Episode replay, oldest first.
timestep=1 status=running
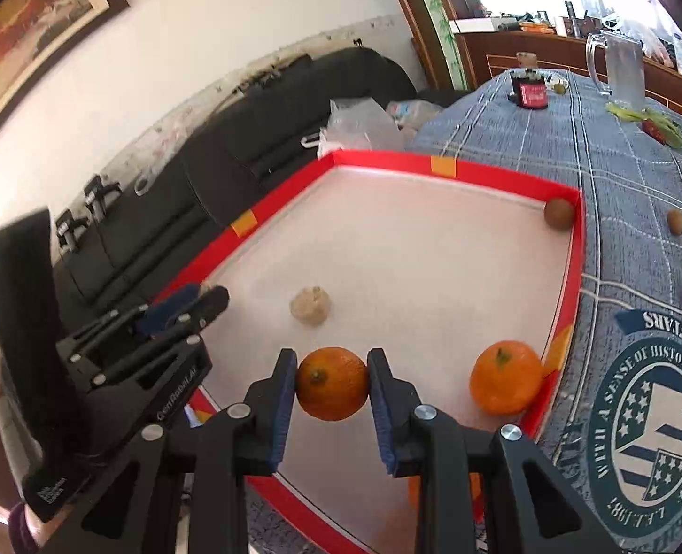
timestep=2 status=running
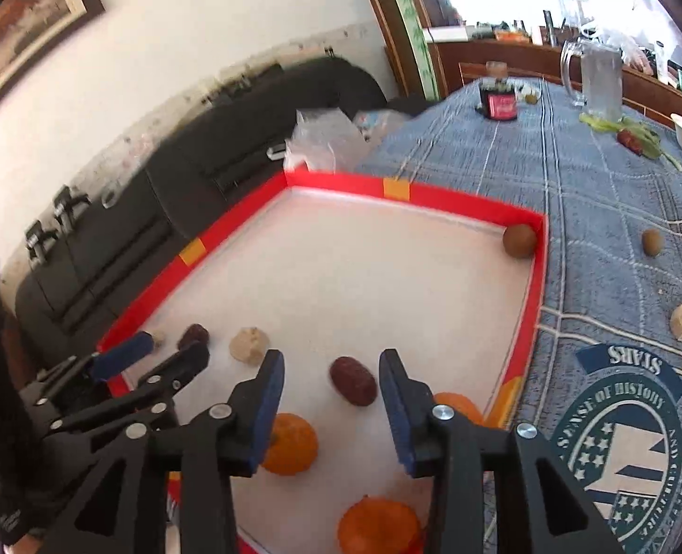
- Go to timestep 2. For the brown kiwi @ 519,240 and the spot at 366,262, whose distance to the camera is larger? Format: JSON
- {"result": "spot at 366,262"}
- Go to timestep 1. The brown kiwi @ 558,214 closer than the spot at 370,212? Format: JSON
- {"result": true}
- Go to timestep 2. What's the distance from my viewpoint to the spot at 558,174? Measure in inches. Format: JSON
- {"result_in": 8.9}
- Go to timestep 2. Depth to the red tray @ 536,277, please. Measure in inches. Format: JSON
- {"result_in": 5.7}
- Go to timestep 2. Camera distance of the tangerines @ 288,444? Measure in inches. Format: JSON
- {"result_in": 4.3}
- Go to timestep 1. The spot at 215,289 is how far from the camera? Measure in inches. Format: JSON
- {"result_in": 7.2}
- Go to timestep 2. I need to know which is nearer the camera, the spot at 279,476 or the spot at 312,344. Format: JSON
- {"result": "spot at 279,476"}
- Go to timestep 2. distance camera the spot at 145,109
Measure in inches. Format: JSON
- {"result_in": 31.8}
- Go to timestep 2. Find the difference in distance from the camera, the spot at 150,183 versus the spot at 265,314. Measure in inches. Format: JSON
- {"result_in": 22.7}
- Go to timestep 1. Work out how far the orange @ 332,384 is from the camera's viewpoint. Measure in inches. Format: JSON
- {"result_in": 4.1}
